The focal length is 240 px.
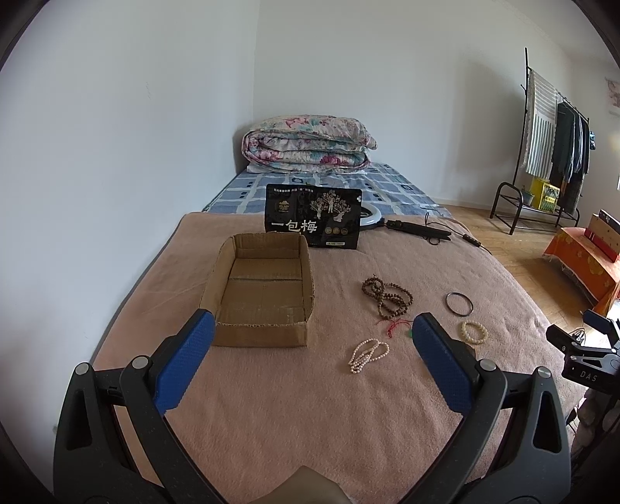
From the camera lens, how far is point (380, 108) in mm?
1535

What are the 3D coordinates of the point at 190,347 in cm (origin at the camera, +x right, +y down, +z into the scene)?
(-5.1, 4.4, 8.6)

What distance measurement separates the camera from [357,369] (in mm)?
311

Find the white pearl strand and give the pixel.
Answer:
(367, 351)

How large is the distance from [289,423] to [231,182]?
1.148 metres

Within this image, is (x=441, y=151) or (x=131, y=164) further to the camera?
(x=441, y=151)

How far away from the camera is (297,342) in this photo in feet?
1.089

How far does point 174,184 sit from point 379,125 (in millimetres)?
1532

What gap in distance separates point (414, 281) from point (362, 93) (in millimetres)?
1555

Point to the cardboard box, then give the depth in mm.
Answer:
[264,291], 449 mm

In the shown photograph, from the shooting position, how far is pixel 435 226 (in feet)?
2.390

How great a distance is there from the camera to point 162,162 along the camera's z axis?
1.759ft

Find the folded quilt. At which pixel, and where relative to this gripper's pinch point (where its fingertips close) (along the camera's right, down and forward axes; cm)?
(306, 144), offset (-2.4, -58.3, 109.9)

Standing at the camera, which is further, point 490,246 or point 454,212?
point 454,212

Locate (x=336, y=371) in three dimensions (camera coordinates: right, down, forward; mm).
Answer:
(36, 185, 312)

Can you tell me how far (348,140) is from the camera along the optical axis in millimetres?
1201

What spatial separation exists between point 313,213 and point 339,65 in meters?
1.462

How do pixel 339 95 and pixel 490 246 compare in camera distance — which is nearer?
pixel 490 246

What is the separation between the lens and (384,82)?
1.431 metres

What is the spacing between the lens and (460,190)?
1.867 meters
